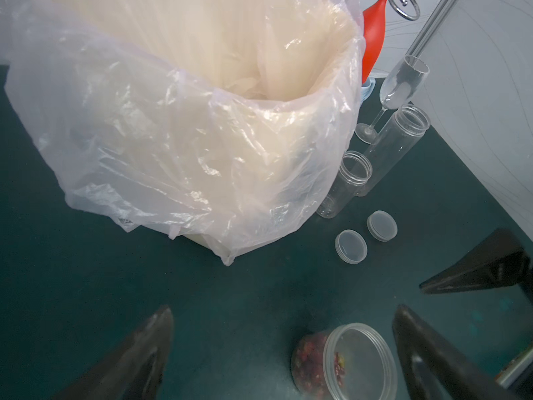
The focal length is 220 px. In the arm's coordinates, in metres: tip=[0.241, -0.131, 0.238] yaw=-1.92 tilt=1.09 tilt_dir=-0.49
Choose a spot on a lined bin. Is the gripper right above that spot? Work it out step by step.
Lined bin: pixel (173, 139)
Going straight down, the gripper lands at: (233, 345)
Gap right in the picture ~ -0.059 m
Gap up in the picture ~ 0.070 m
Picture right, in the arm's axes = (cos(yaw), sin(yaw)) = (cos(-1.92), sin(-1.92)) = (-0.342, -0.940)
Picture up, in the arm's axes = (-sin(yaw), cos(yaw)) = (0.940, -0.342)
Move = gap right * picture right + gap up * picture up = -0.059 * (-0.342, -0.940) + 0.070 * (0.940, -0.342) = (0.086, 0.032) m
Goal = tip + move = (0.241, -0.131) + (0.086, 0.032) = (0.327, -0.099) m
Length of the move = sqrt(0.086**2 + 0.032**2) = 0.092 m
Lined up (within 0.02 m)? 0.092 >= 0.02, so no
